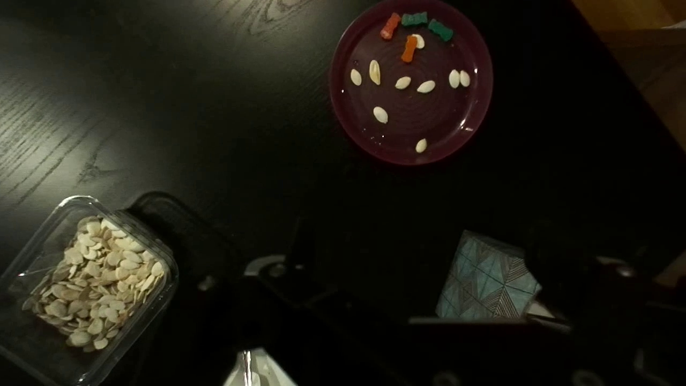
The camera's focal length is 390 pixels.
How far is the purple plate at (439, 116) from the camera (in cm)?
45.2
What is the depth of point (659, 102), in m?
0.87
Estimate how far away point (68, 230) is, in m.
0.42
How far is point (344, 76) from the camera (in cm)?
45.7
